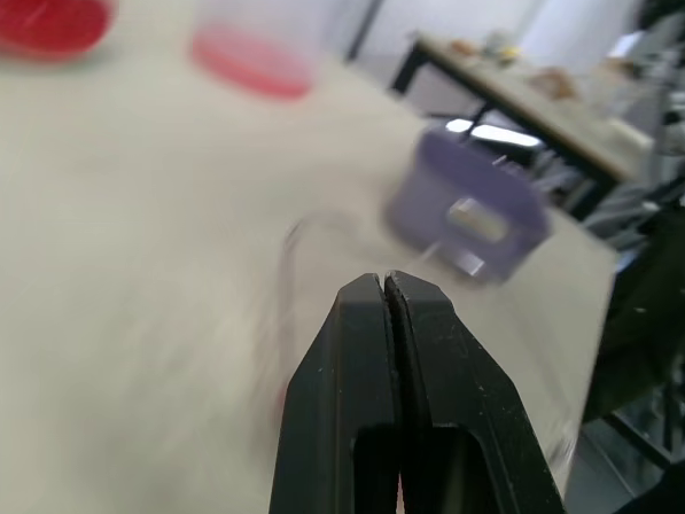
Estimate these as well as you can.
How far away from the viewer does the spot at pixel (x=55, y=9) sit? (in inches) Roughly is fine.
15
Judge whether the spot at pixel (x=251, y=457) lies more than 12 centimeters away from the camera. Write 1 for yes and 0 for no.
1
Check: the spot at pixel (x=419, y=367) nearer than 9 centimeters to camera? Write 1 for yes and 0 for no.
1
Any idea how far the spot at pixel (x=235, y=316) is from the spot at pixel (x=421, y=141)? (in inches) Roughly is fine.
12
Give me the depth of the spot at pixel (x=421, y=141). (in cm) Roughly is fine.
47
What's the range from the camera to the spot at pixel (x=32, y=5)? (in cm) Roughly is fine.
38
